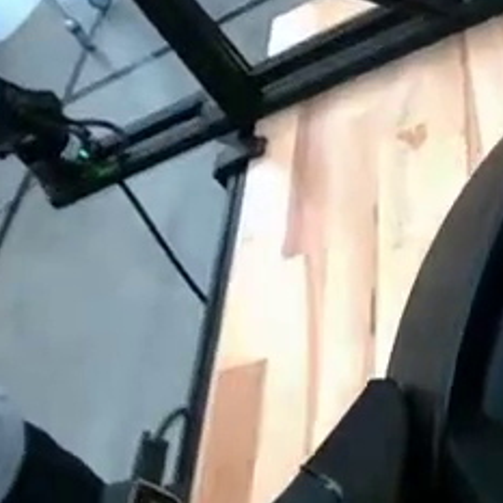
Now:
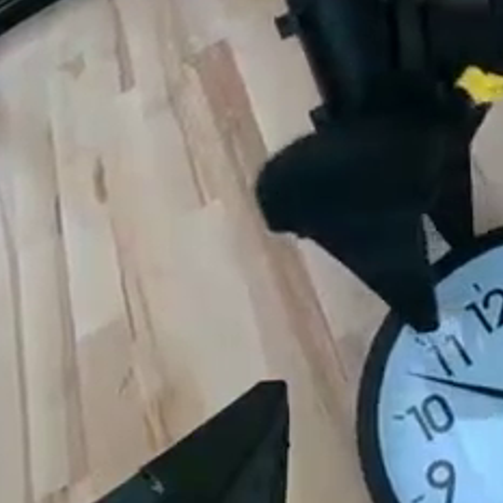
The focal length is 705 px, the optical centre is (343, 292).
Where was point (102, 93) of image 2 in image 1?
[443, 174]
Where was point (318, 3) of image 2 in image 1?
moved
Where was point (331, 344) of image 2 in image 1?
out of view
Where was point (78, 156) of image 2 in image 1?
[405, 245]
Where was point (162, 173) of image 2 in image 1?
out of view
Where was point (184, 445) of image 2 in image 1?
on the gripper
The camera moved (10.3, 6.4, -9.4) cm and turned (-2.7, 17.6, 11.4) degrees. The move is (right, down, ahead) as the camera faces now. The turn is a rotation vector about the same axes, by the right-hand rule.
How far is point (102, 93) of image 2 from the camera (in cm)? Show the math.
In image 1: (443, 174)
Lens distortion: small
Corrected for the turn = (443, 174) rotated by (2.7, -17.6, -11.4) degrees = (197, 142)
Shift in x = 197 - 102 = 95 px
Pixels from centre = 197 - 343 = -146 px
Depth = (focal length * move right - pixels from centre * move ahead) / shift = (705 * 10.3 - (-146) * (-9.4)) / 95 = (7261.5 - 1372.4) / 95 = 5889.1 / 95 = 62.0 cm
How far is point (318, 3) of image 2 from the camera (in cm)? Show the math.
In image 1: it moved, so can't triangulate
Estimated depth: about 26.4 cm
